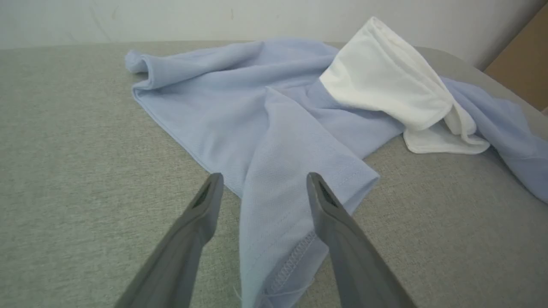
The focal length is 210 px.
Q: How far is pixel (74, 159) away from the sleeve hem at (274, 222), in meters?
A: The distance is about 0.155 meters.
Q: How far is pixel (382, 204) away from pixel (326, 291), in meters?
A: The distance is about 0.083 meters.
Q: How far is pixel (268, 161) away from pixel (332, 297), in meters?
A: The distance is about 0.095 meters.
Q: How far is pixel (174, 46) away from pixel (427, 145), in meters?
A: The distance is about 0.360 meters.
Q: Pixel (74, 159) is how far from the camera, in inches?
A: Looks like 6.0 inches.
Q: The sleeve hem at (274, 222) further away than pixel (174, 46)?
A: no
